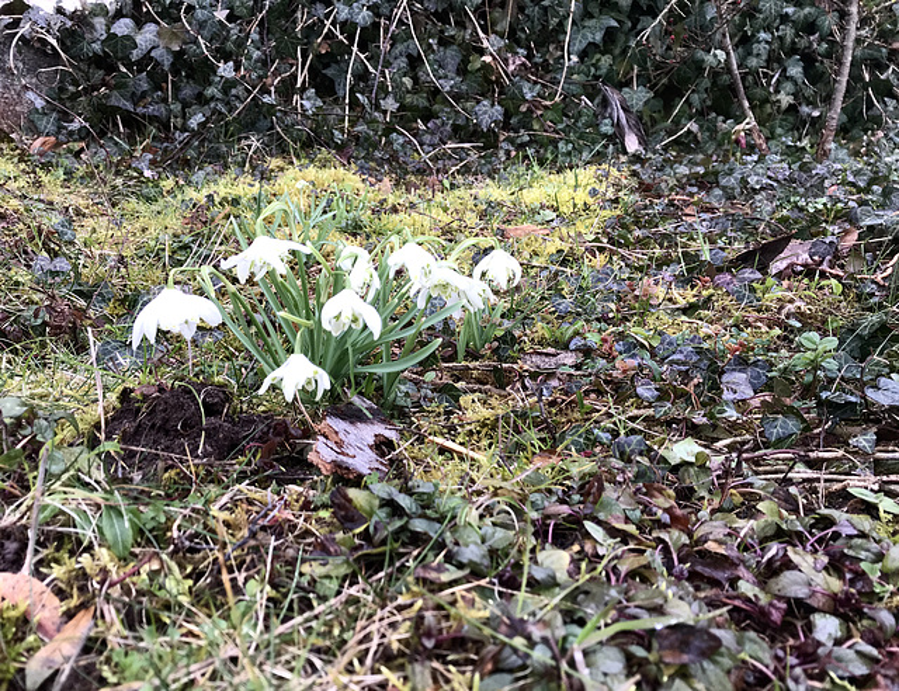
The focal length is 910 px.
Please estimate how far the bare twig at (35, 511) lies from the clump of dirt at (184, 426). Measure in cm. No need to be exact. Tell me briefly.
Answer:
Close to 8 centimeters.
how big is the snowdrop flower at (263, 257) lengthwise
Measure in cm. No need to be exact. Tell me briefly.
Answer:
About 3 centimeters.
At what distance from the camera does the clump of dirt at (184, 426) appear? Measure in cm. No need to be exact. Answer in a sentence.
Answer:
Its depth is about 36 centimeters.
